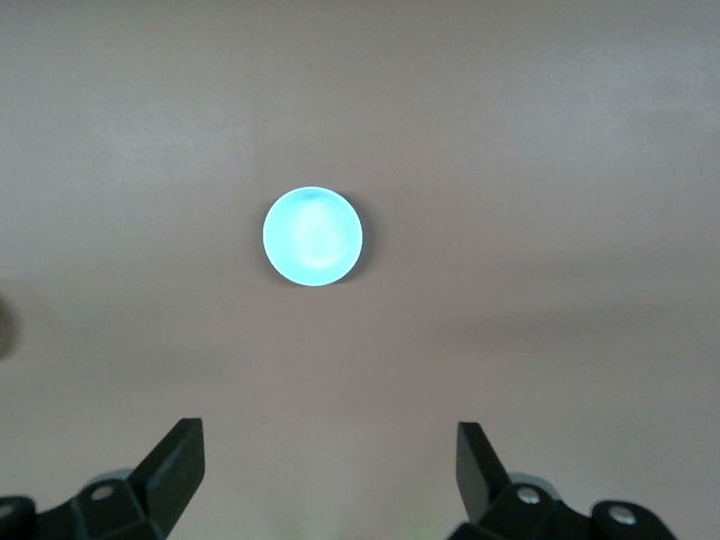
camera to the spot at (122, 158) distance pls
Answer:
About 54.7 centimetres
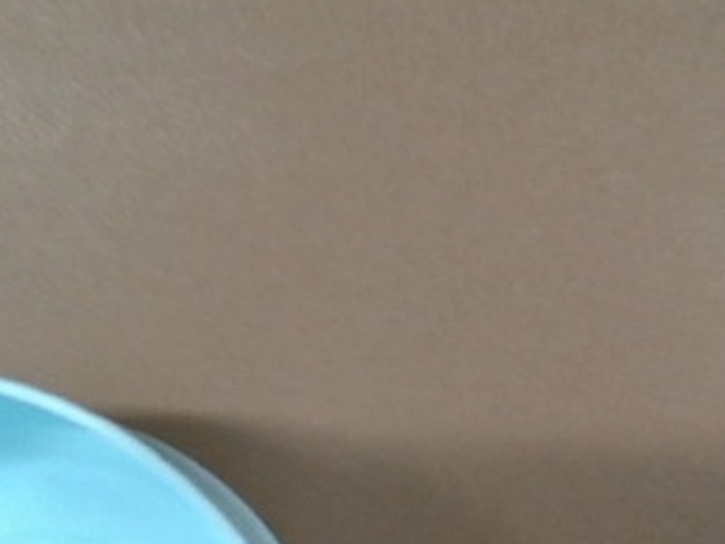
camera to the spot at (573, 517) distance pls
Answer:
About 18.0 centimetres
